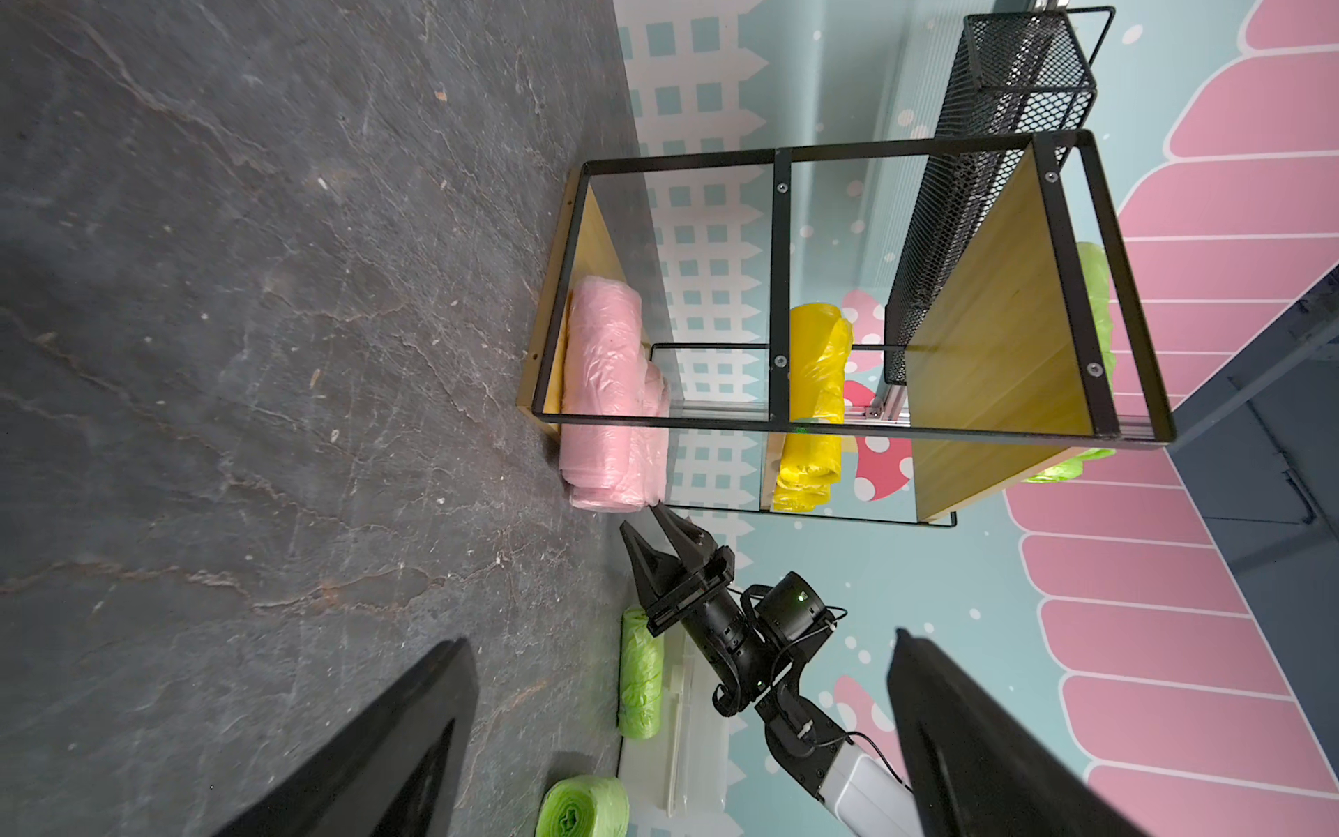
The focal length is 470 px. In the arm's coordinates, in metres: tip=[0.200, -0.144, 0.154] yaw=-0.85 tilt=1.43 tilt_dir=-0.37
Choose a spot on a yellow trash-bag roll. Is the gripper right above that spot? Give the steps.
Yellow trash-bag roll: pixel (820, 329)
Where the gripper would land: (117, 623)
Gap right in the image ≈ 0.286 m
Gap up in the image ≈ 0.108 m
Image right, in the arm's axes = (cos(yaw), sin(yaw)) = (cos(-0.85), sin(-0.85)) = (0.660, -0.751)
Image up, in the arm's axes = (-sin(yaw), cos(yaw)) = (0.751, 0.660)
Move = gap right × image right + gap up × image up = 0.286 × (0.660, -0.751) + 0.108 × (0.751, 0.660) = (0.270, -0.144) m
Goal = tip + move = (0.200, -0.144) + (0.270, -0.144) = (0.470, -0.288) m
Length of the move = √(0.270² + (-0.144)²) = 0.306 m
Lined up (within 0.02 m)? 0.306 ≥ 0.02, so no
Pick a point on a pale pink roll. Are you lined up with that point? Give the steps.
Pale pink roll: pixel (607, 361)
Where the gripper would land: (117, 623)
Gap right in the image ≈ 0.233 m
Gap up in the image ≈ 0.082 m
Image right, in the arm's axes = (cos(yaw), sin(yaw)) = (cos(-0.85), sin(-0.85)) = (0.660, -0.751)
Image up, in the arm's axes = (-sin(yaw), cos(yaw)) = (0.751, 0.660)
Move = gap right × image right + gap up × image up = 0.233 × (0.660, -0.751) + 0.082 × (0.751, 0.660) = (0.215, -0.121) m
Goal = tip + move = (0.200, -0.144) + (0.215, -0.121) = (0.415, -0.265) m
Length of the move = √(0.215² + (-0.121)²) = 0.247 m
Lined up (within 0.02 m)? 0.247 ≥ 0.02, so no
